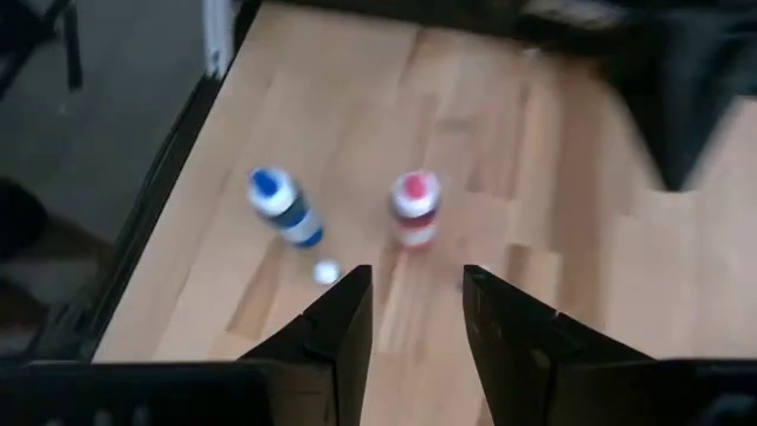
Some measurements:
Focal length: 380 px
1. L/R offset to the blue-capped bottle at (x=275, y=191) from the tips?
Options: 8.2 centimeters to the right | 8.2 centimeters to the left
8.2 centimeters to the left
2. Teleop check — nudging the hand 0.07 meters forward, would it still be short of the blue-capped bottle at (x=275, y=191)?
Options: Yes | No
Yes
